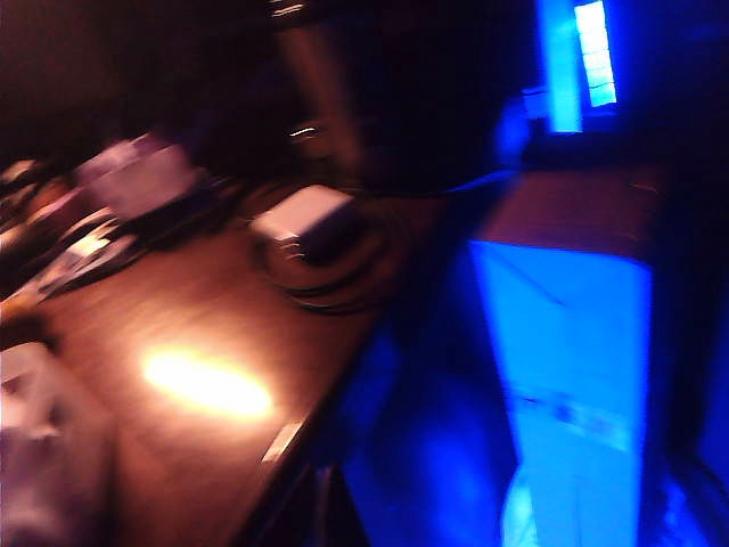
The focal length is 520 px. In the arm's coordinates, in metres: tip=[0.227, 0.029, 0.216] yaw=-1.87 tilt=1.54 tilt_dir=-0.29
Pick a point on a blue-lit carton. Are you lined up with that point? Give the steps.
Blue-lit carton: at (564, 343)
Where the gripper would land if it went straight down: below the picture
Gap right in the picture ≈ 0.092 m
Gap up in the picture ≈ 0.256 m
Picture right, in the arm's axes = (cos(yaw), sin(yaw)) = (cos(-1.87), sin(-1.87)) = (-0.295, -0.956)
Picture up, in the arm's axes = (-sin(yaw), cos(yaw)) = (0.956, -0.295)
Move = gap right × picture right + gap up × picture up = 0.092 × (-0.295, -0.956) + 0.256 × (0.956, -0.295) = (0.218, -0.163) m
Target = tip + move = (0.227, 0.029) + (0.218, -0.163) = (0.445, -0.134) m
Length of the move = √(0.218² + (-0.163)²) = 0.272 m
Lined up (within 0.02 m)? 0.272 ≥ 0.02, so no
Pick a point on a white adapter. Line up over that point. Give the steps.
White adapter: at (302, 218)
Where the gripper would land if it went straight down: below the picture
Gap right in the picture ≈ -0.113 m
Gap up in the picture ≈ 0.403 m
Picture right, in the arm's axes = (cos(yaw), sin(yaw)) = (cos(-1.87), sin(-1.87)) = (-0.295, -0.956)
Picture up, in the arm's axes = (-sin(yaw), cos(yaw)) = (0.956, -0.295)
Move = gap right × picture right + gap up × picture up = -0.113 × (-0.295, -0.956) + 0.403 × (0.956, -0.295) = (0.419, -0.011) m
Target = tip + move = (0.227, 0.029) + (0.419, -0.011) = (0.646, 0.018) m
Length of the move = √(0.419² + (-0.011)²) = 0.419 m
Lined up before moving (within 0.02 m)? 0.419 ≥ 0.02, so no
